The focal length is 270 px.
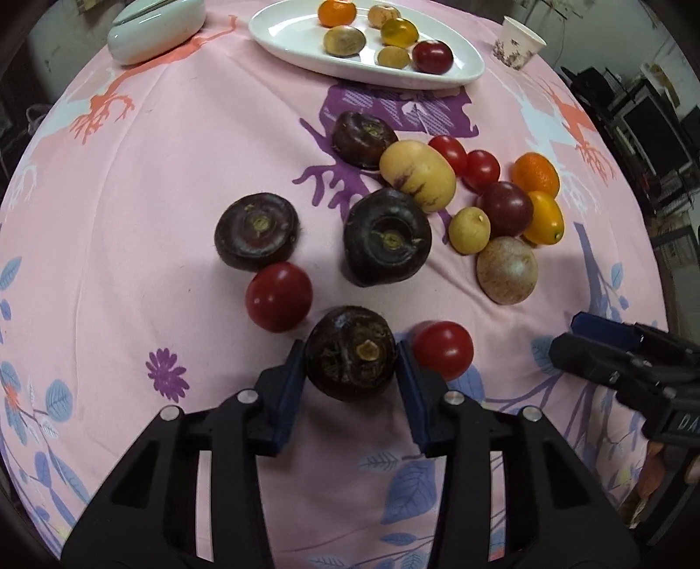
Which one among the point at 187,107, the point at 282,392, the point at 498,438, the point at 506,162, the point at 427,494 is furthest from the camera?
the point at 506,162

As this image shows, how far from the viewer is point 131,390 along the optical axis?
0.101m

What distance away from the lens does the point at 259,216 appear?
0.405 feet

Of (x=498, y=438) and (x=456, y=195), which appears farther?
(x=456, y=195)

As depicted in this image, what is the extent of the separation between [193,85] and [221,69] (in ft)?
0.095

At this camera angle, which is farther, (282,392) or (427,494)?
(427,494)

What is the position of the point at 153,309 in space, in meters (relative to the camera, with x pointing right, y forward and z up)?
(-0.106, 0.116, -0.016)

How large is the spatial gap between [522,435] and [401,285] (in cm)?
10.1

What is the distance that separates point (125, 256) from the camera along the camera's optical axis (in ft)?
0.389

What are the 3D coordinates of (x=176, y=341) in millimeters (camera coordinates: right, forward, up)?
(-89, 115, -32)

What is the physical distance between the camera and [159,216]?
0.129 meters

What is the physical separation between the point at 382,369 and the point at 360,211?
0.073 meters

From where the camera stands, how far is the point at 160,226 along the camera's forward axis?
12.8 cm

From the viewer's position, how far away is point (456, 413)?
6.8 centimetres

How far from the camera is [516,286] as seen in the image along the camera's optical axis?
0.131 meters

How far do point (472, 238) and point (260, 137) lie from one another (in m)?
0.148

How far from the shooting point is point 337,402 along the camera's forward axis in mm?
122

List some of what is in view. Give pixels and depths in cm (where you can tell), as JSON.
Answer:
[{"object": "dark brown-purple round fruit", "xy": [350, 355], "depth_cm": 10.5}, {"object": "pale lidded dish", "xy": [153, 26]}, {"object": "white oval plate", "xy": [297, 47]}, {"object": "paper cup", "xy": [518, 47]}, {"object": "yellow-purple melon", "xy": [417, 174], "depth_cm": 12.3}, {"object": "red tomato", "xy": [442, 356], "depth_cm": 11.5}]
